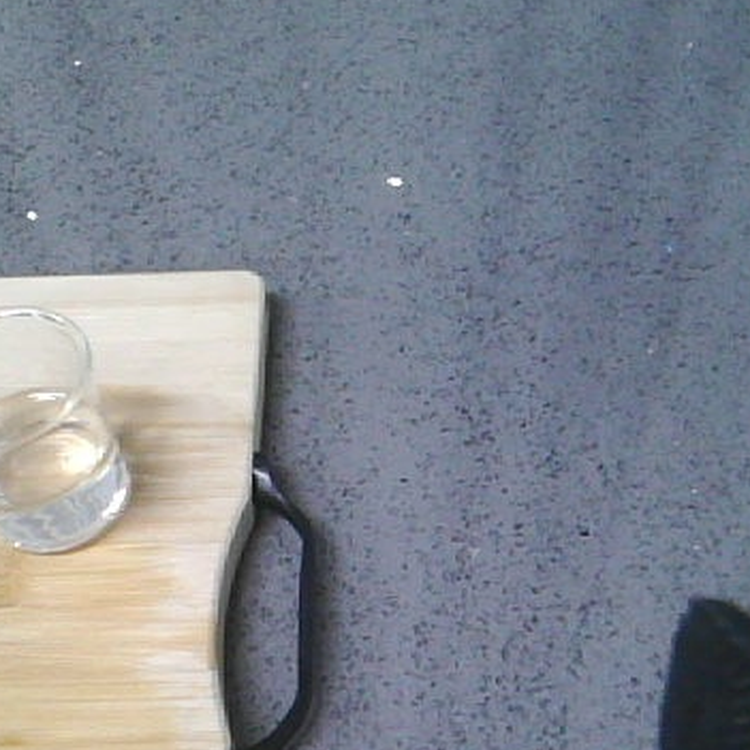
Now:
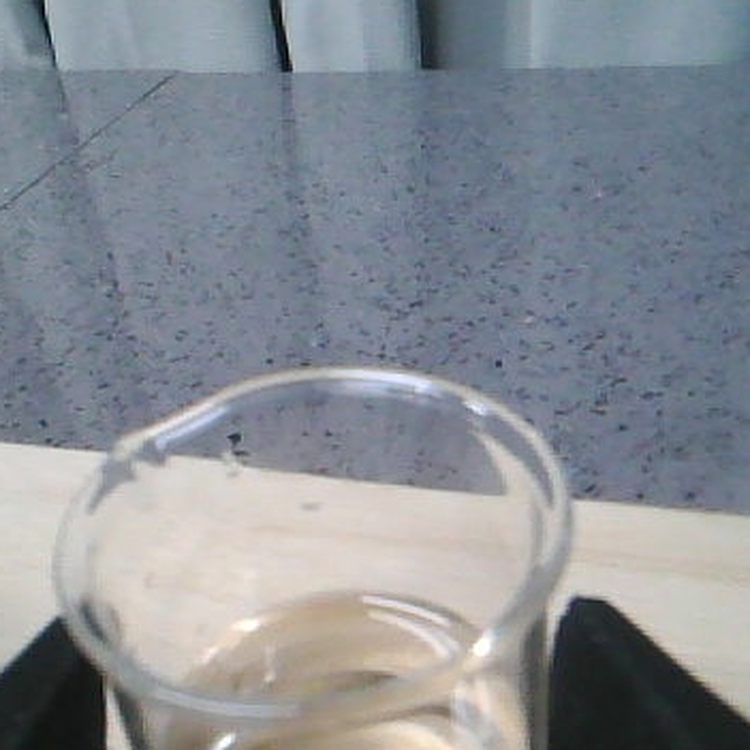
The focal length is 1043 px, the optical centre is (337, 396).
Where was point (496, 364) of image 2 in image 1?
[78, 188]
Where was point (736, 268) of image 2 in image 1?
[222, 102]
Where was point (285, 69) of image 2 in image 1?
out of view
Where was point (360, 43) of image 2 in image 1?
out of view
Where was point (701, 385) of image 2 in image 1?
[189, 190]
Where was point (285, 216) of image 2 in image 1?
out of view
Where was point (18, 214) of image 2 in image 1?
out of view
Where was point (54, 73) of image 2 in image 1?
out of view
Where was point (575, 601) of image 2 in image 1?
on the gripper
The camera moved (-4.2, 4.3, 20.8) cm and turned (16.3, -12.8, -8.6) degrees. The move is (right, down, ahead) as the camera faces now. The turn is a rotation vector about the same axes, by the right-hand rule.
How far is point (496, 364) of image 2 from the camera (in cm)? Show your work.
In image 1: (78, 188)
Lens distortion: small
With the camera's turn undone = (78, 188) rotated by (-16.3, 12.8, 8.6) degrees = (330, 472)
Disparity in x = 330 - 496 = -166 px
Pixels from centre = 330 - 337 = -7 px
Depth = (focal length · move right - pixels from centre · move ahead) / disparity = (1043 · (-4.2) - (-7) · 20.8) / (-166) = (-4380.6 - (-145.6)) / (-166) = -4235 / (-166) = 25.5 cm
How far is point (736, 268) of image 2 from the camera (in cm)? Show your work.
In image 1: (222, 102)
Lens distortion: small
With the camera's turn undone = (222, 102) rotated by (-16.3, 12.8, 8.6) degrees = (478, 410)
Disparity in x = 478 - 736 = -258 px
Pixels from centre = 478 - 337 = 141 px
Depth = (focal length · move right - pixels from centre · move ahead) / disparity = (1043 · (-4.2) - 141 · 20.8) / (-258) = (-4380.6 - 2932.8) / (-258) = -7313.4 / (-258) = 28.3 cm
